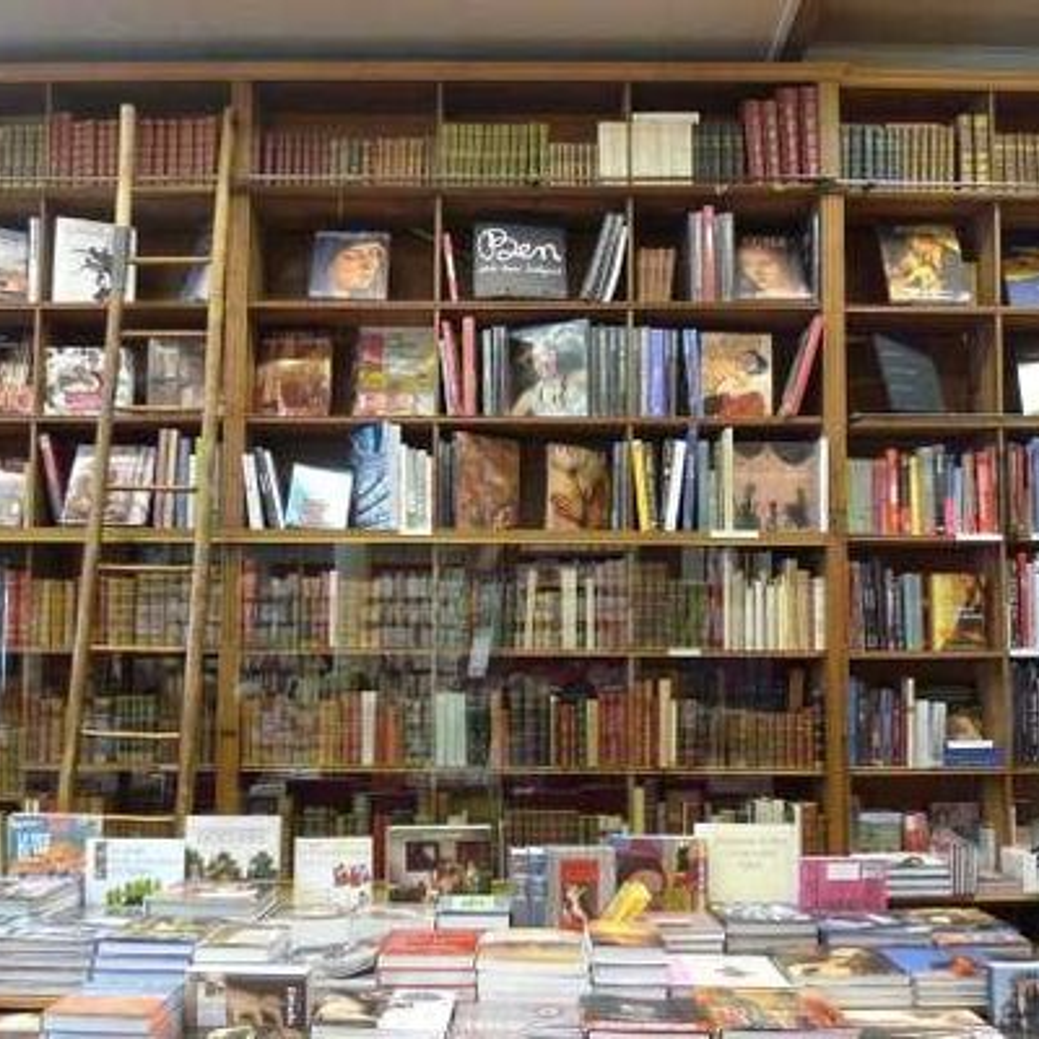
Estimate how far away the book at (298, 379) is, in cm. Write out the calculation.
Opposite edges: (293, 332), (293, 416)
True span ≈ 29.9 cm
Span in the image = 416 - 332 = 84 px
Focal length ≈ 1380 px
Depth = focal length * true span / span in the image = 1380 * 29.9 / 84 = 491.2 cm
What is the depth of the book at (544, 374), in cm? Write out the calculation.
Opposite edges: (549, 322), (549, 417)
True span ≈ 32.7 cm
Span in the image = 417 - 322 = 95 px
Depth = focal length * true span / span in the image = 1380 * 32.7 / 95 = 475.0 cm
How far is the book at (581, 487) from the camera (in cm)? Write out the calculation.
Opposite edges: (577, 444), (577, 530)
True span ≈ 30.2 cm
Span in the image = 530 - 444 = 86 px
Depth = focal length * true span / span in the image = 1380 * 30.2 / 86 = 484.6 cm
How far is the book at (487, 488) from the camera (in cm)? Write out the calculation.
Opposite edges: (487, 436), (487, 532)
True span ≈ 33.6 cm
Span in the image = 532 - 436 = 96 px
Depth = focal length * true span / span in the image = 1380 * 33.6 / 96 = 483.0 cm
